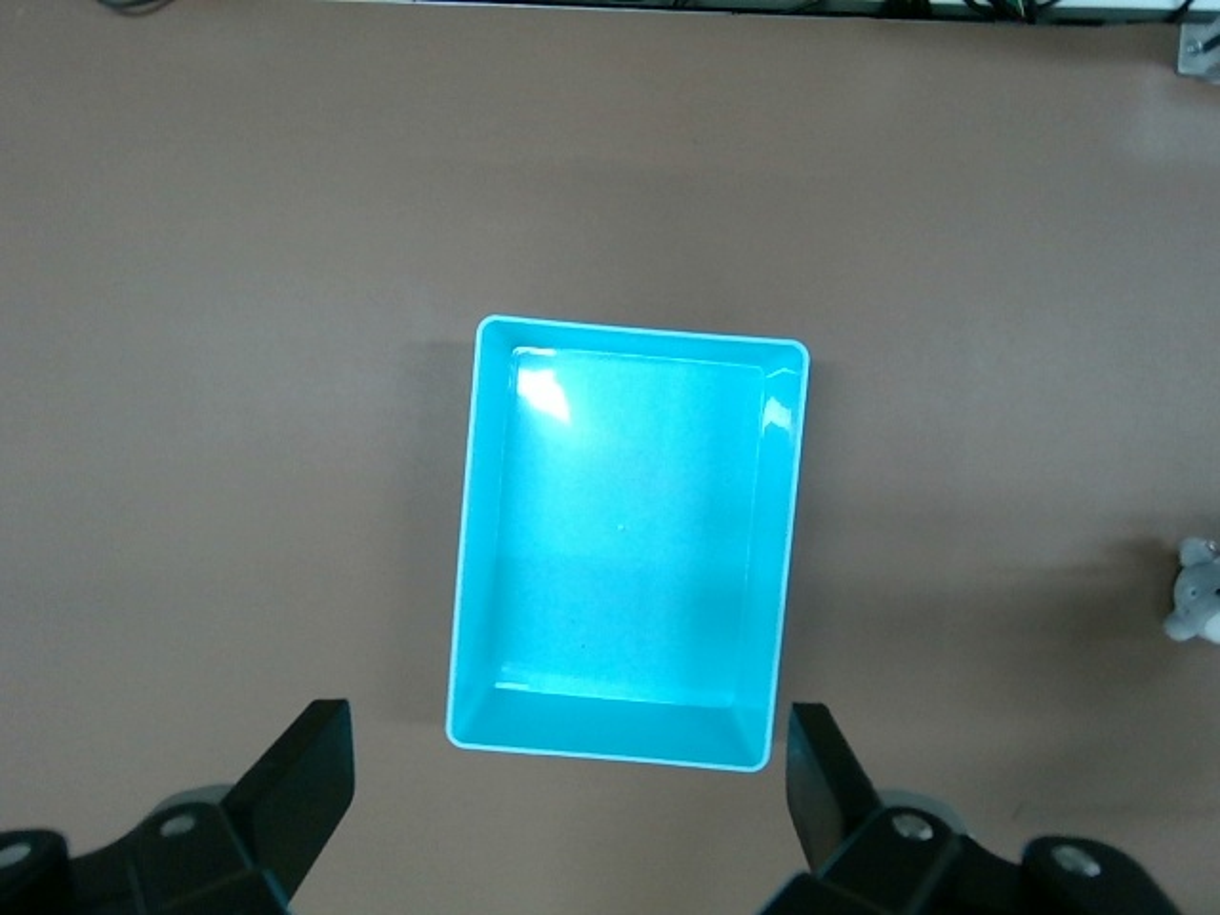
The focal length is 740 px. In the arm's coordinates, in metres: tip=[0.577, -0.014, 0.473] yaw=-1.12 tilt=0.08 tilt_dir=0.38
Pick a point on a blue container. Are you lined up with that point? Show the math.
Blue container: pixel (464, 572)
Spot straight below the gripper: (602, 532)
Error right in the picture ~ -0.101 m
Error up in the picture ~ -0.019 m
Picture right, in the arm's axes = (cos(yaw), sin(yaw)) = (cos(-1.12), sin(-1.12)) = (0.436, -0.900)
Picture up, in the arm's axes = (-sin(yaw), cos(yaw)) = (0.900, 0.436)
Move = error right * picture right + error up * picture up = -0.101 * (0.436, -0.900) + (-0.019) * (0.900, 0.436) = (-0.061, 0.083) m
Target = tip + move = (0.577, -0.014) + (-0.061, 0.083) = (0.516, 0.069) m
Distance to move = sqrt((-0.061)**2 + 0.083**2) = 0.103 m
Lined up (within 0.02 m)? 0.103 >= 0.02, so no
